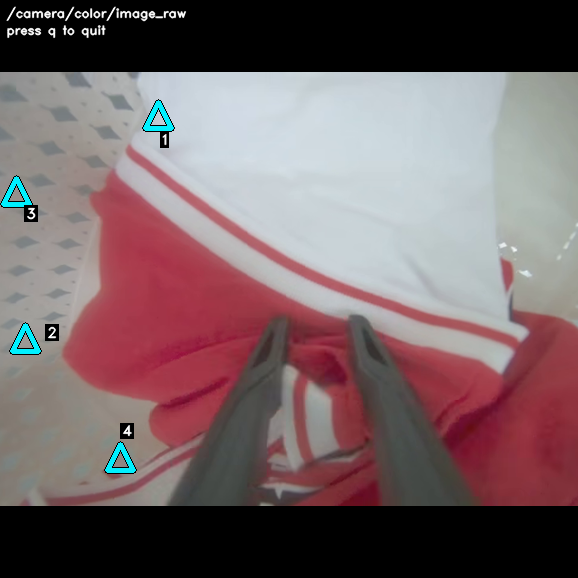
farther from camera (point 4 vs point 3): point 4
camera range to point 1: 11.1 centimetres
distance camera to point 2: 13.8 centimetres
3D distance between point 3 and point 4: 13.4 centimetres
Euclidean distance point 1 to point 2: 11.2 centimetres
